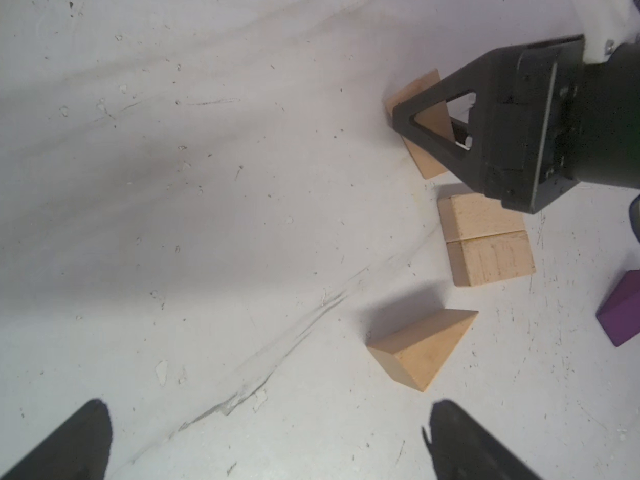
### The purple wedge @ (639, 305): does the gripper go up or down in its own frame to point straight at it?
down

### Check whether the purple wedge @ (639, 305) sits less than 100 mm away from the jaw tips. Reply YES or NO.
NO

